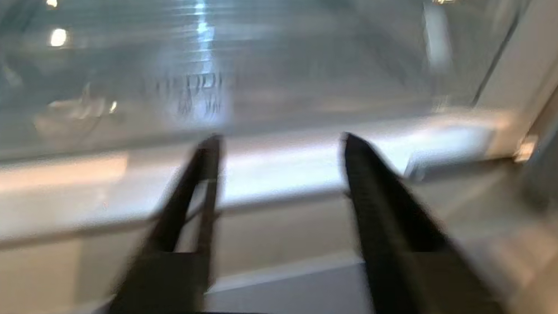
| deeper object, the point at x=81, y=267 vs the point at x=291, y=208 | The point at x=291, y=208. |
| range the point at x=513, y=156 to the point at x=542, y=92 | 0.062 m. |
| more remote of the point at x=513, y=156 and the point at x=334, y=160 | The point at x=513, y=156. |
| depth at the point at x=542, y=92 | 0.296 m. |
